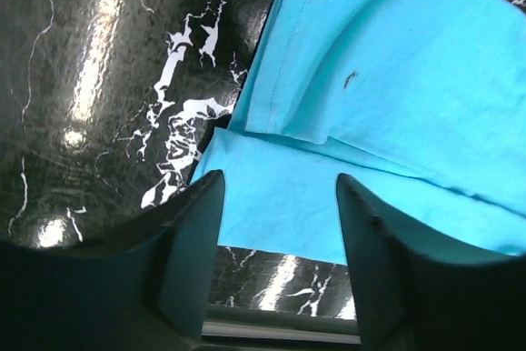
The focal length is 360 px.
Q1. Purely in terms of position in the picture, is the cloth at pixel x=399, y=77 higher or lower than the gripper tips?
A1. higher

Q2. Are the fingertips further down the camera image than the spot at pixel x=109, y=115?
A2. yes

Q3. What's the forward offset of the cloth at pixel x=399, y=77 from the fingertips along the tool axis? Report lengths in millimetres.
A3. 91

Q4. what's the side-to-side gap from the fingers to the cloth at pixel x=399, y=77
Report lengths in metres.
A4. 0.073 right

